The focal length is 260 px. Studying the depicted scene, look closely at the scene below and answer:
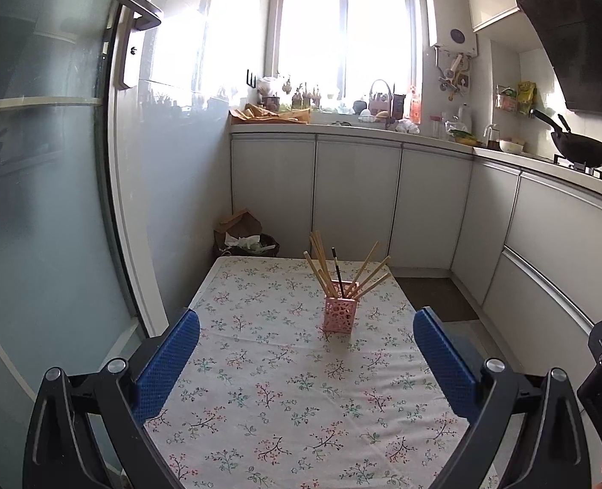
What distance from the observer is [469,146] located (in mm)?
1038

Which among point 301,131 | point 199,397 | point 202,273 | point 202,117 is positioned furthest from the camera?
point 301,131

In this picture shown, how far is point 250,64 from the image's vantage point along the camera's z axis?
1249 mm

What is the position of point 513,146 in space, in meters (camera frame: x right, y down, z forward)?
(1.099, -0.501, 0.959)

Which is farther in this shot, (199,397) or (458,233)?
(458,233)

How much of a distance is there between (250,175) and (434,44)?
1483 mm

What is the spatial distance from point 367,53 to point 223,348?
1928mm

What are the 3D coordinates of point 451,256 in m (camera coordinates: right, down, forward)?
(0.838, 0.071, 1.302)

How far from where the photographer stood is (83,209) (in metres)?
0.27

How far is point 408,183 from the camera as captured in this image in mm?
1161

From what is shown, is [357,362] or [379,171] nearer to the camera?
[357,362]

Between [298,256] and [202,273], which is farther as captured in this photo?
[298,256]

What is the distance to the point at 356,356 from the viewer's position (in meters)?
0.52

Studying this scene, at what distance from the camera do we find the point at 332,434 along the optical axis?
0.34 metres

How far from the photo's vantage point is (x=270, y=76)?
156.9 centimetres

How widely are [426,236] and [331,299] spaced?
939mm

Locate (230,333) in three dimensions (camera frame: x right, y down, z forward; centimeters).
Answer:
(-16.2, 20.5, 56.6)

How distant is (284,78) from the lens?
1.52 m

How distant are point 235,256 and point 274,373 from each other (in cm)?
51.5

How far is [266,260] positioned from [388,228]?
2.233 feet

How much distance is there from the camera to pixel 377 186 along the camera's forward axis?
1179mm

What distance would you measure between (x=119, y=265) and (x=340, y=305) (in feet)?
1.44

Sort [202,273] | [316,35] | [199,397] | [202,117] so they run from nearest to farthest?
[199,397] → [202,117] → [202,273] → [316,35]
